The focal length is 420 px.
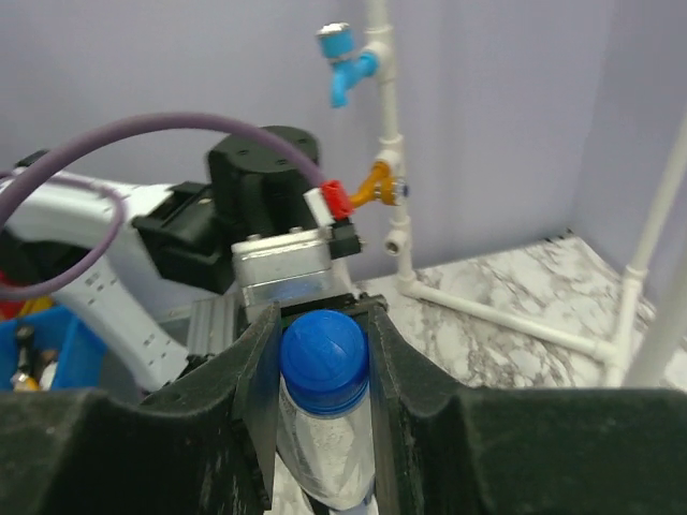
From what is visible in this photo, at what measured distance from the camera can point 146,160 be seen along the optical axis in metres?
0.68

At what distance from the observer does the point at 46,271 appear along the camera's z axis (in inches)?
17.28

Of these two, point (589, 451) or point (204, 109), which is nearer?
point (589, 451)

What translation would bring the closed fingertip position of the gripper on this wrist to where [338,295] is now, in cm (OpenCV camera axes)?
(0.2, -0.1, 7.2)

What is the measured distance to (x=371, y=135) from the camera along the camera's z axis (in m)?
0.72

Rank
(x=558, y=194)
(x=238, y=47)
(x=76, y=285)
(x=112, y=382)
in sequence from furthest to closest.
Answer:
(x=558, y=194)
(x=112, y=382)
(x=238, y=47)
(x=76, y=285)

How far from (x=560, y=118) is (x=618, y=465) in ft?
2.86

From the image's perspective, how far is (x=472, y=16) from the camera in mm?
634

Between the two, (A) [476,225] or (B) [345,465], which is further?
(A) [476,225]

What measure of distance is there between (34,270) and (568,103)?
84.5 centimetres

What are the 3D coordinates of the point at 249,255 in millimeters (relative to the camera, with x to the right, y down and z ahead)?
(-42, -2, 183)

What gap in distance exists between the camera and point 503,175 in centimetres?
82.2

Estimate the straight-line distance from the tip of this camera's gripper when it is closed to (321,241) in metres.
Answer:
0.05

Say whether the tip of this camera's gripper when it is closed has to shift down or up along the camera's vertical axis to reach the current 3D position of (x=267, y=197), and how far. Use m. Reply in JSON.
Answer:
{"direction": "up", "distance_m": 0.056}

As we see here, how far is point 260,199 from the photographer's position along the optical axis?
0.25 meters

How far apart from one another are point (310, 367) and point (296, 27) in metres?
0.60

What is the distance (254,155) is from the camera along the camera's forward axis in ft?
0.82

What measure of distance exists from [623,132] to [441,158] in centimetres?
30.8

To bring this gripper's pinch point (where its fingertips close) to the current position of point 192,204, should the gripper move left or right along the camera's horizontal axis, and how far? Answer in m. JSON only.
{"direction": "left", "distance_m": 0.113}

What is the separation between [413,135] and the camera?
0.74 meters

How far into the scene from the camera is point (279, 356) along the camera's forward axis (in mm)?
107

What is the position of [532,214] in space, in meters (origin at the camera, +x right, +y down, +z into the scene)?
(0.398, -0.100, 0.897)

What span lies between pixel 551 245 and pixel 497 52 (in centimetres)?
41.4

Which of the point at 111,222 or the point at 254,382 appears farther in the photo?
the point at 111,222

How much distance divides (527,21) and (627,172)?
311 millimetres

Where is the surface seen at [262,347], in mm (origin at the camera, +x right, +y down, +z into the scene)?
(-21, 22, 105)

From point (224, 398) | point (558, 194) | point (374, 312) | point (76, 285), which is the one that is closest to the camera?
point (224, 398)
